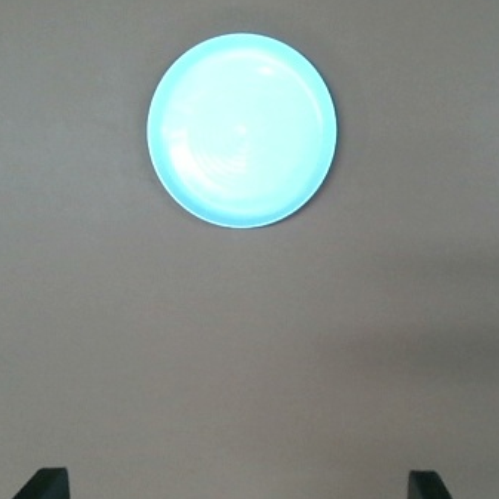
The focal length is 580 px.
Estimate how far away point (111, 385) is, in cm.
62.6
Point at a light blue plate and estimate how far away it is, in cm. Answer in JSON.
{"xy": [242, 117], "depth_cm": 57.0}
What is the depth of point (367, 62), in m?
0.561
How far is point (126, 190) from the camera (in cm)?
59.3
